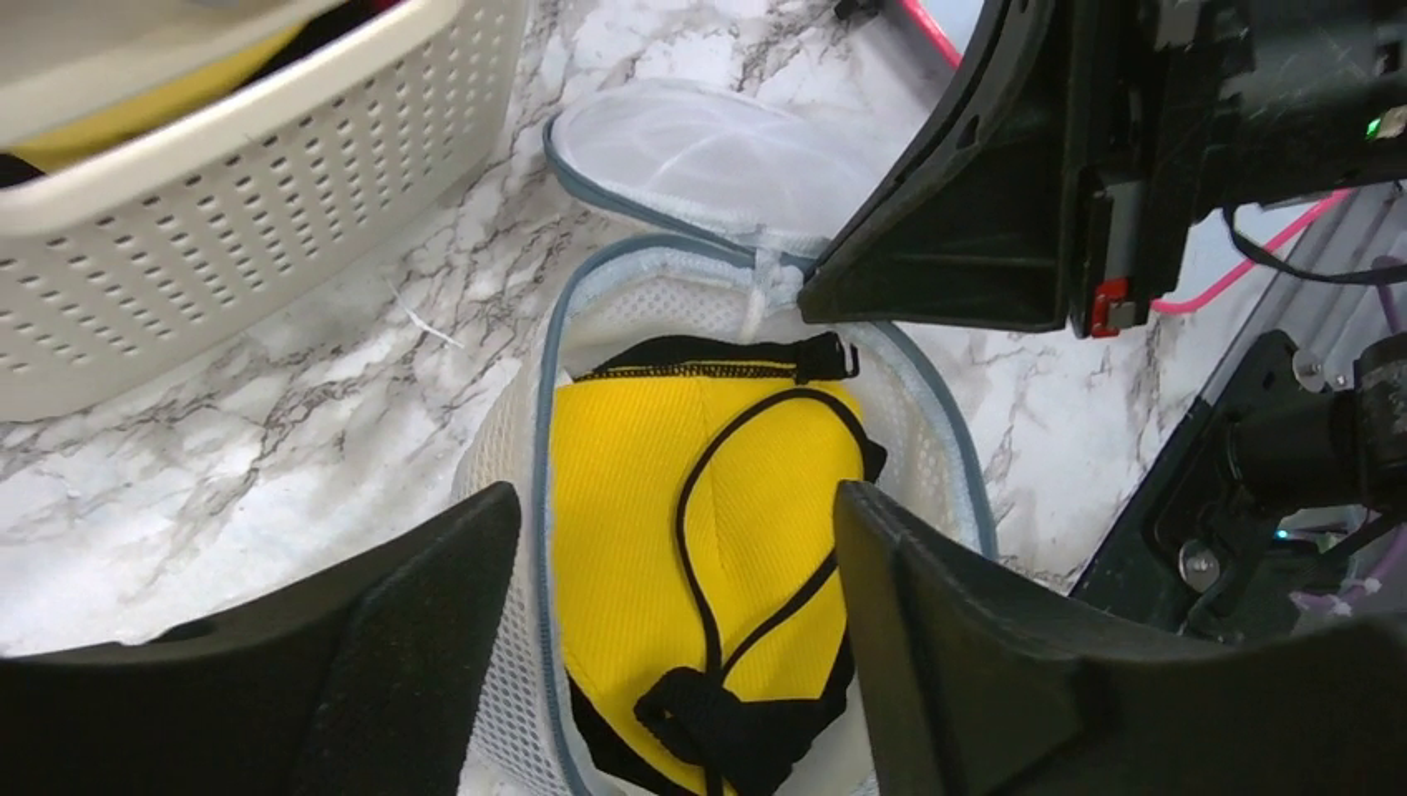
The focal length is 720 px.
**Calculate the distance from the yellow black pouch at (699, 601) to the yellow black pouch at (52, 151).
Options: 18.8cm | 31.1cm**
18.8cm

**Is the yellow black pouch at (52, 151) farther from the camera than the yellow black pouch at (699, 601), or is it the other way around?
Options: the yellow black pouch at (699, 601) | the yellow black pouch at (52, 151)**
the yellow black pouch at (699, 601)

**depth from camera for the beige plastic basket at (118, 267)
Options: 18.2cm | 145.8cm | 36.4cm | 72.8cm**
18.2cm

